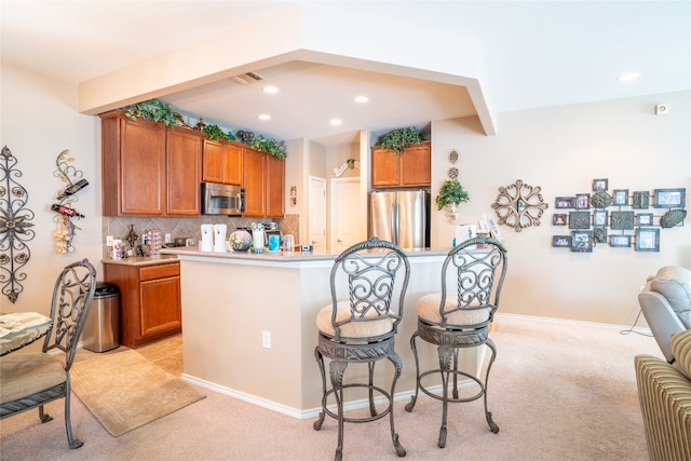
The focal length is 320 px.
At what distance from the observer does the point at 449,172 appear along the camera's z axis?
182 inches

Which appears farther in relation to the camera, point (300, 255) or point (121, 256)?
point (121, 256)

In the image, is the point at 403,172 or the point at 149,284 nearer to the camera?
the point at 149,284

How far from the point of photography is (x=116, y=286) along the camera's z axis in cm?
348

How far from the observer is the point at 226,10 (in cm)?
217

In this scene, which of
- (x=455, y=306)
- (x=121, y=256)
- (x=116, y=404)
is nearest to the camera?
(x=455, y=306)

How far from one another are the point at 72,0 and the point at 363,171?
145 inches

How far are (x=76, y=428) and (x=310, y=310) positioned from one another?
1674mm

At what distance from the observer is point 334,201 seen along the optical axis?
611cm

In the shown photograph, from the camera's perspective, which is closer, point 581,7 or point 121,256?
point 581,7

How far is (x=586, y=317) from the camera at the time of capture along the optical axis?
161 inches

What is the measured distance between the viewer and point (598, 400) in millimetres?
2393

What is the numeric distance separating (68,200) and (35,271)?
76cm

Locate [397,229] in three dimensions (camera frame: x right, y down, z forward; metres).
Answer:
(0.76, -0.02, 4.71)

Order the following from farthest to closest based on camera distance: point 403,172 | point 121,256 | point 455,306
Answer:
point 403,172
point 121,256
point 455,306

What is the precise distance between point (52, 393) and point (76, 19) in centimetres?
248

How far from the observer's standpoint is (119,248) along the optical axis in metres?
3.63

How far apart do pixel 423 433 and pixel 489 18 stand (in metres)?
2.82

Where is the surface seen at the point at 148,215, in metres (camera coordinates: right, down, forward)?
(-2.28, -0.17, 3.74)

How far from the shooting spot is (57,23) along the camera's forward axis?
7.71ft

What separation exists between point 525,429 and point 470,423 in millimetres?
335

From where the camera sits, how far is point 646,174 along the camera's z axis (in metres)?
3.81

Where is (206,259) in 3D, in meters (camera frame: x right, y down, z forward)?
(-1.07, 0.22, 2.49)
